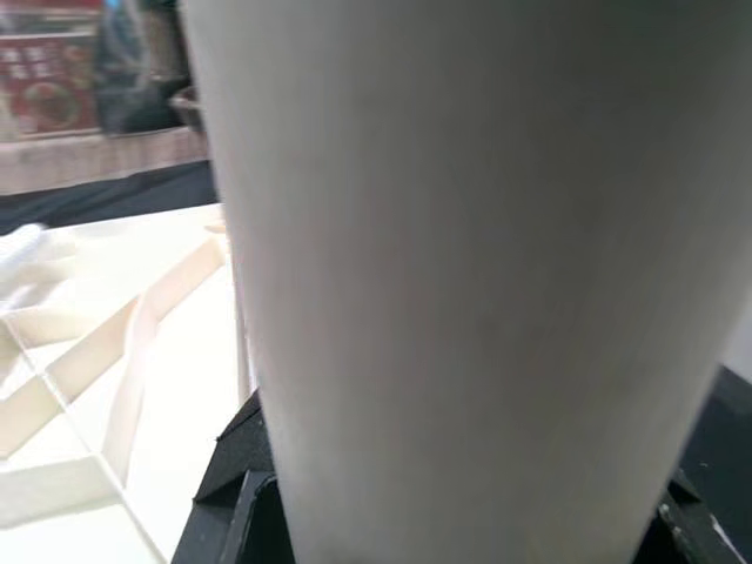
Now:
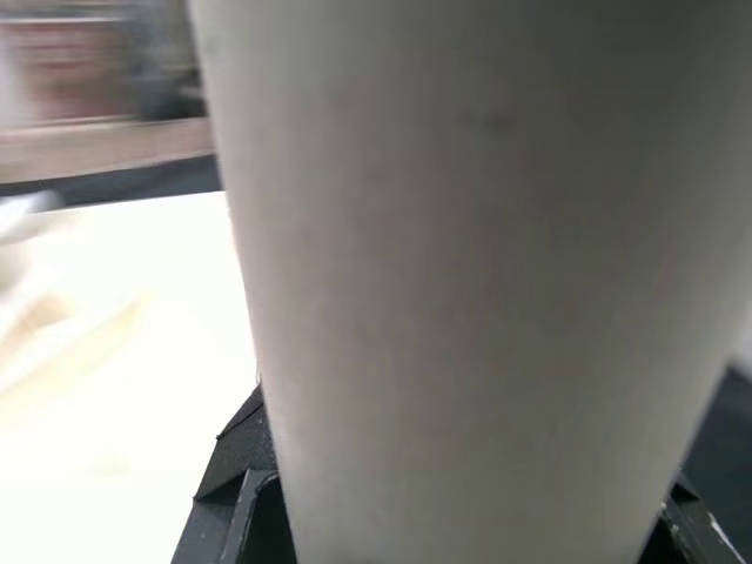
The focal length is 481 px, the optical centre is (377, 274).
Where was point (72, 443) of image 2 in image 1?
[109, 482]
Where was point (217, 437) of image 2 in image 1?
on the gripper
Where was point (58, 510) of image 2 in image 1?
[99, 546]
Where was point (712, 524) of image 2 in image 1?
on the gripper
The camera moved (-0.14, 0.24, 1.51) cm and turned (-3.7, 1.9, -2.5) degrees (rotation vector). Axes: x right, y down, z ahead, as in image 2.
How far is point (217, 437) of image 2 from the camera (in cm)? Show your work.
Same point in image 1: it moves with the camera, so can't triangulate
Depth by eye ≈ 7.4 cm
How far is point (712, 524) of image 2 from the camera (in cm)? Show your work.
Same point in image 1: it moves with the camera, so can't triangulate
Depth by eye ≈ 6.2 cm
